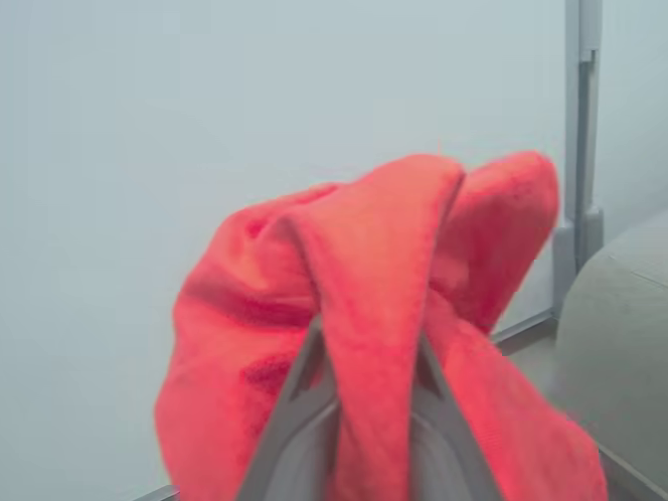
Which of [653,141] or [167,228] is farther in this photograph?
[653,141]

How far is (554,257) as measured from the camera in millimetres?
861

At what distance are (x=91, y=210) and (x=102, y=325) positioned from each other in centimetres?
14.0

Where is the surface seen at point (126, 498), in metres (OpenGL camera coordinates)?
(-0.287, -0.344, -0.697)

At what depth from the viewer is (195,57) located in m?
0.540

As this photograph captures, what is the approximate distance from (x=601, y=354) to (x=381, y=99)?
403 millimetres

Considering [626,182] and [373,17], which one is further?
[626,182]

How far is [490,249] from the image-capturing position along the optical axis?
11.6 cm

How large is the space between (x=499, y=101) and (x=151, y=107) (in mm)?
474

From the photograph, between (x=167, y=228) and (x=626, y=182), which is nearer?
(x=167, y=228)

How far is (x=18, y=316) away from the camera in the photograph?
1.840 feet

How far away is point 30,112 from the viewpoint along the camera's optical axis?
49.9cm

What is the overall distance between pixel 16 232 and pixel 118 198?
10.4 cm

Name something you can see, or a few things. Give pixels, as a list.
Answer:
- red cloth (374,349)

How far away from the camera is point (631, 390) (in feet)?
1.588

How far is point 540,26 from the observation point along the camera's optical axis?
0.700 metres

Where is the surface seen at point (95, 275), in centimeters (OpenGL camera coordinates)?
(-26.9, -2.8, -57.8)

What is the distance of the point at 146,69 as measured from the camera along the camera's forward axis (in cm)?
52.6
